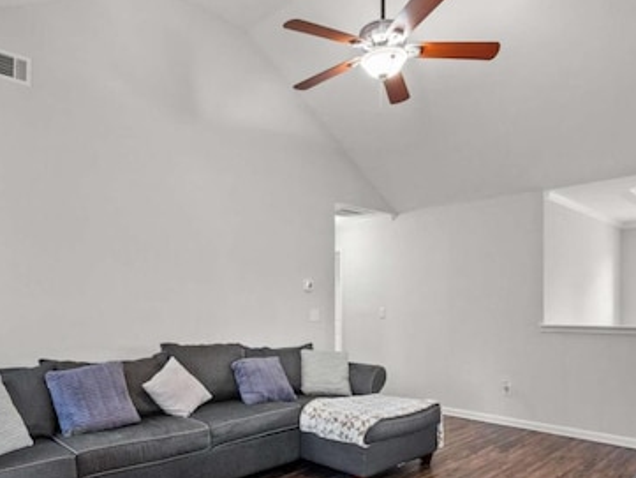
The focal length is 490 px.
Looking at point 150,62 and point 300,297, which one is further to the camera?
point 300,297

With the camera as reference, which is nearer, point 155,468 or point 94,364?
point 155,468

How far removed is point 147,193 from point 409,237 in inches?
132

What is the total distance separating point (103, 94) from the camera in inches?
150

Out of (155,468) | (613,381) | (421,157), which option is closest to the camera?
(155,468)

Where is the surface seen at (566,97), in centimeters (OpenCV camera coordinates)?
(195, -107, 425)

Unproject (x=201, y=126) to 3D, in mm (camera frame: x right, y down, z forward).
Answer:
(-1037, -958, 4458)

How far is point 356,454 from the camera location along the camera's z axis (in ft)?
10.3

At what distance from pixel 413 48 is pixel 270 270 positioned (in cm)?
263

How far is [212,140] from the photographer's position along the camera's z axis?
14.9ft

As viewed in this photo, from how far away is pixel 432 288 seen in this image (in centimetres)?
591

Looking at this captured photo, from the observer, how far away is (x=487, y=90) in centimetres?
447

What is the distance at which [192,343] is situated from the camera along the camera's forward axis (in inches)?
163

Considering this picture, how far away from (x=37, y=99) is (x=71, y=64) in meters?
0.39

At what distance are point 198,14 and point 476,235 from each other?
355 centimetres

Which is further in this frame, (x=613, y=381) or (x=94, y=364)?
(x=613, y=381)

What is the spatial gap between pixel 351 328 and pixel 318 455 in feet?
10.8

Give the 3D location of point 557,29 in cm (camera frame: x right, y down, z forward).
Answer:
(165, -142, 379)

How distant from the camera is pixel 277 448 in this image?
3.31 m

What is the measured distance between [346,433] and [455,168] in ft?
10.5

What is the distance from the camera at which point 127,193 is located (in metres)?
3.86

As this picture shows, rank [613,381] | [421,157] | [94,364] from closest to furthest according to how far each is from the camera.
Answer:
[94,364] < [613,381] < [421,157]

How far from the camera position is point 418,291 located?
6.02 m
